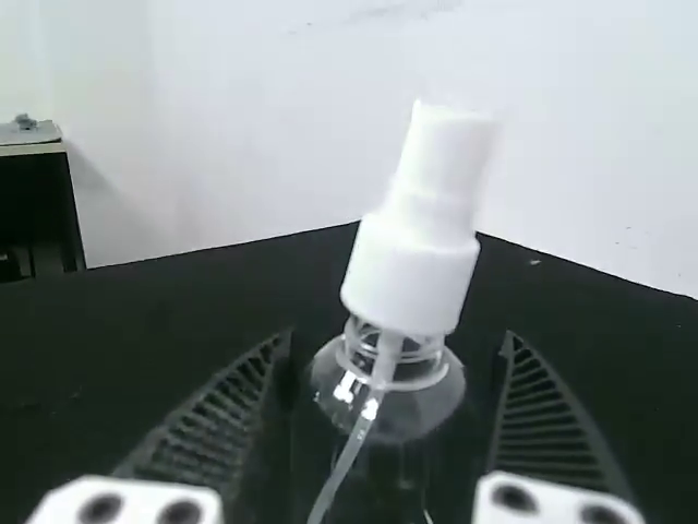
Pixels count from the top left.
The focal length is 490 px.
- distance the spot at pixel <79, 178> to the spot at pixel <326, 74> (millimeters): 1065
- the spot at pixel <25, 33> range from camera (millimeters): 1290
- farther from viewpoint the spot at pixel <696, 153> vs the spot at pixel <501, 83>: spot at pixel <501, 83>
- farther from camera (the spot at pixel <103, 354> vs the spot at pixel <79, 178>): spot at pixel <79, 178>
